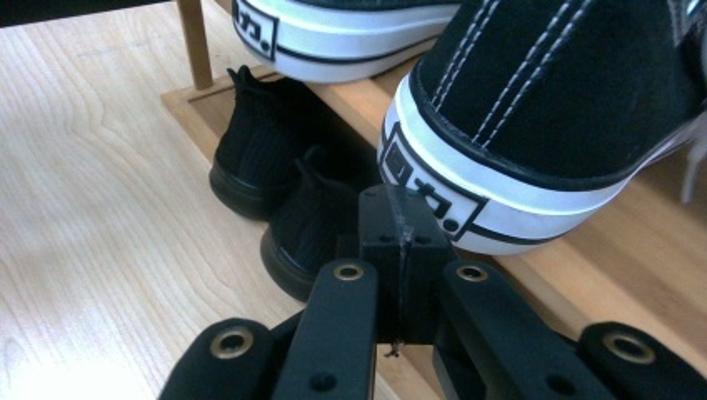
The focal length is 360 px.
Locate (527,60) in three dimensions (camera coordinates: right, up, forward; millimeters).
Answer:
(50, 40, 104)

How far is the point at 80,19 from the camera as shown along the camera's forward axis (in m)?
0.45

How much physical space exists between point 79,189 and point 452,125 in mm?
338

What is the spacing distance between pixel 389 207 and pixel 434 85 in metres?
0.04

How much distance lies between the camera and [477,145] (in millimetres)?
113

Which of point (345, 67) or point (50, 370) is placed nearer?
point (345, 67)

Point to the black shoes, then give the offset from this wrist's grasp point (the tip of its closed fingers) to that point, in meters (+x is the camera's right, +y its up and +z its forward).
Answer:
(275, 192), offset (-0.070, 0.012, 0.175)

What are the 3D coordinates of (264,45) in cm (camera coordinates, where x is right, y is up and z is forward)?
(-3.6, 6.2, 14.6)

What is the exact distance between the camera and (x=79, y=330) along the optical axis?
247 mm

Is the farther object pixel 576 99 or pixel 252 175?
pixel 252 175

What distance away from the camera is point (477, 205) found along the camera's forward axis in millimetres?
104

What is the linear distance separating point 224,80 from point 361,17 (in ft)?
1.06

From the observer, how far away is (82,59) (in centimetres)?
40.7

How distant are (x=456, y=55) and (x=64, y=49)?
1.585 ft

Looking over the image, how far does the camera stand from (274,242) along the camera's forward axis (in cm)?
25.4

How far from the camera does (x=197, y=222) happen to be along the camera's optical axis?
31.3 centimetres

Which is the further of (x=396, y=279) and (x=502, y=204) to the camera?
(x=502, y=204)

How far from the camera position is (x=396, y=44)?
0.15 meters
